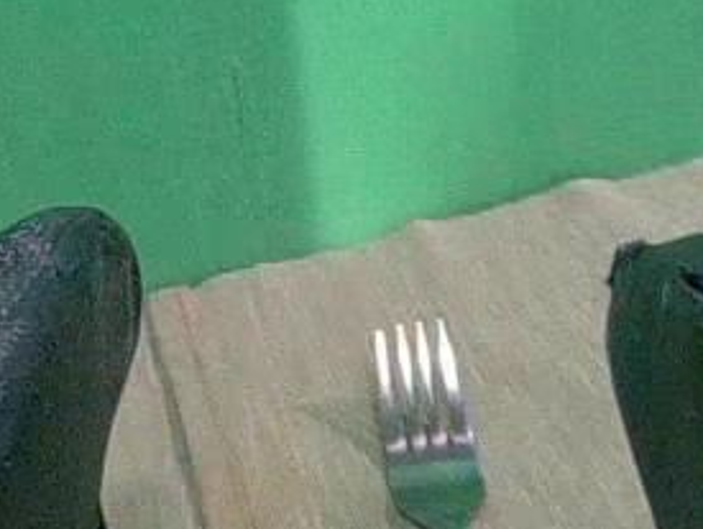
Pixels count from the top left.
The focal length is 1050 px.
Guess how far the spot at pixel (568, 422) is from the lens. Answer in cm. Roughly is fine. Around 31 centimetres
checking depth order, the spot at pixel (1, 29) or the spot at pixel (517, 149) nearer the camera? The spot at pixel (1, 29)
Estimate how far the spot at pixel (694, 269) lies from the spot at pixel (568, 422) in the physical scene. Answer in cm. Roughly is fine. Around 23 centimetres
